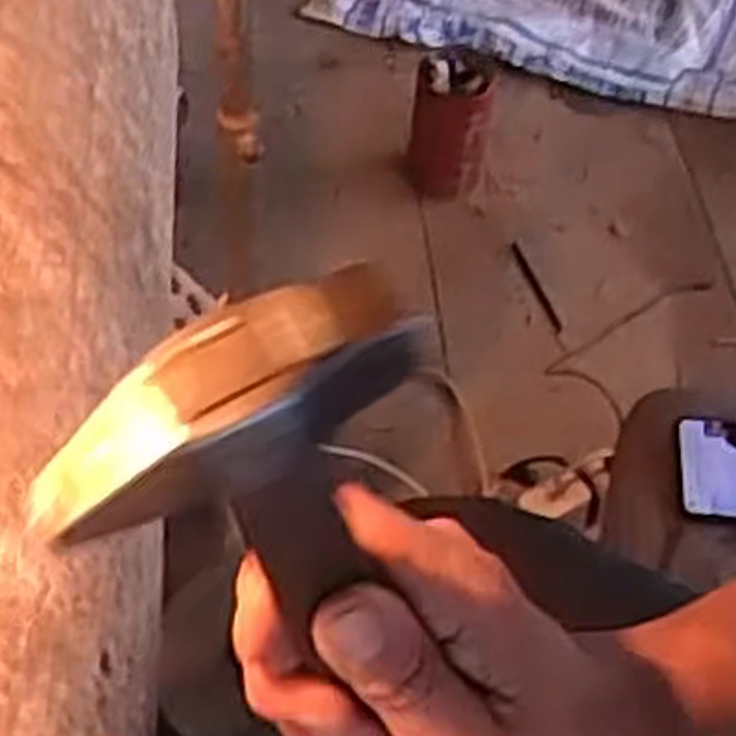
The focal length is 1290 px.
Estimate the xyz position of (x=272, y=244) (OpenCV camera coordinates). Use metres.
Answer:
(-0.095, -0.122, 1.270)

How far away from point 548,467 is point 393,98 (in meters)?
0.559

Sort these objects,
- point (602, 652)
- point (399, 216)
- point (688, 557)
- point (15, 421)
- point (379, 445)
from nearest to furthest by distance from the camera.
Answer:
point (602, 652), point (15, 421), point (688, 557), point (379, 445), point (399, 216)

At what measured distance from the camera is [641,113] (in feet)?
4.506

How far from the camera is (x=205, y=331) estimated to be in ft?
0.856

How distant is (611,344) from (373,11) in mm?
502

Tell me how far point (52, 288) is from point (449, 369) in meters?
0.672

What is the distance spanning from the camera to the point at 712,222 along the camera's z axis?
127.2 centimetres

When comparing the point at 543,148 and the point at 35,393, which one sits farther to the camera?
the point at 543,148

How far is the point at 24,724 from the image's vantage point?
1.407 feet

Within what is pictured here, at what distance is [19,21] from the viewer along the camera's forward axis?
22.90 inches

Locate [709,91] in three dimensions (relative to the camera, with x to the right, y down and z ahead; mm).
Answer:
(364, -296, 1383)

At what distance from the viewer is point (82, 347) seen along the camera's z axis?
1.770 ft

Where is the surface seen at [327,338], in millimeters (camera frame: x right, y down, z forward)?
(-8, -6, 256)

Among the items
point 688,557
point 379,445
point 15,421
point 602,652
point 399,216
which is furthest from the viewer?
point 399,216

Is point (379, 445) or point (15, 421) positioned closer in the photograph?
point (15, 421)

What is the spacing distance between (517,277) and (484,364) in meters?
0.111

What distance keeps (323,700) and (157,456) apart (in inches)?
5.03

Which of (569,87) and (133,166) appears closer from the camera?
(133,166)

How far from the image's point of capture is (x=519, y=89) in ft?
4.465

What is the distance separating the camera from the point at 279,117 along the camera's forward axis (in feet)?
4.389

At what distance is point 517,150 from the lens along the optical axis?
4.359ft

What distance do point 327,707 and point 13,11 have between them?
0.372 metres
